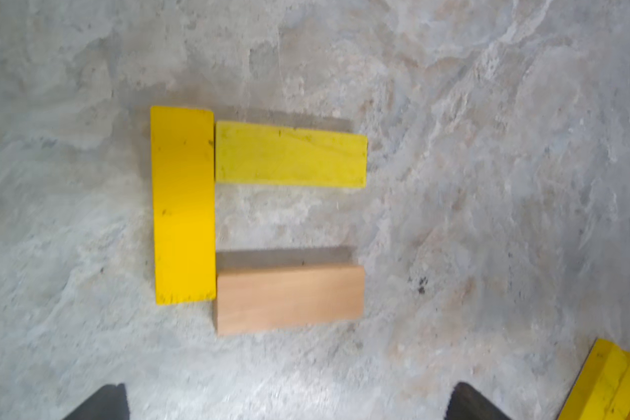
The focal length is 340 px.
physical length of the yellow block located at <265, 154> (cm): 9
